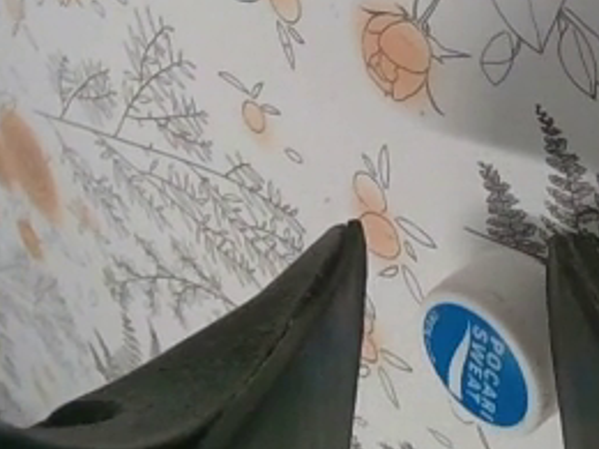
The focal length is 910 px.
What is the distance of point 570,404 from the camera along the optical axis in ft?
0.386

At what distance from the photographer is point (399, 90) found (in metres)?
0.163

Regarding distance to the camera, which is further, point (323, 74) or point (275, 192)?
point (275, 192)

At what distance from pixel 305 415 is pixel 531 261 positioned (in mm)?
70

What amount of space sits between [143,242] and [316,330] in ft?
0.680

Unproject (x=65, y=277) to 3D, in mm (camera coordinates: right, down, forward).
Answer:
(-92, 20, 393)

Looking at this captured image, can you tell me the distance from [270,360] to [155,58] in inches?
6.27

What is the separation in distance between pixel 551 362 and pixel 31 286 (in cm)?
34.4

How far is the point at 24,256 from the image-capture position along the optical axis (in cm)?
43.3

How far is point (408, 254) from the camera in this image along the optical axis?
184mm

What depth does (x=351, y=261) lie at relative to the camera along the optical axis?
0.132 metres

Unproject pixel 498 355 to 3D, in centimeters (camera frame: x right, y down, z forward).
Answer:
(3.3, 2.2, 15.0)

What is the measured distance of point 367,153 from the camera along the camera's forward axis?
18.0 centimetres

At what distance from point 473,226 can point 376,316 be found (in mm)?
49

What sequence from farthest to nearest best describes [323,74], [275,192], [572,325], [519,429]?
[275,192], [323,74], [519,429], [572,325]

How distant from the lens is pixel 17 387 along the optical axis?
1.919 feet

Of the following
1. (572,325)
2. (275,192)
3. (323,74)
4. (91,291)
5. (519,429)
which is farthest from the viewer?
(91,291)

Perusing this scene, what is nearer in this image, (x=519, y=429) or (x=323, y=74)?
(x=519, y=429)

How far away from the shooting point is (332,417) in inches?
4.59

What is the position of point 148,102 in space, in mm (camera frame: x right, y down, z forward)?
(-40, -33, 254)

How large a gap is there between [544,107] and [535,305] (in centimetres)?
3.5

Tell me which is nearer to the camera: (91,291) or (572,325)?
(572,325)

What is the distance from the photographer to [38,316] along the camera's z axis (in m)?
0.464
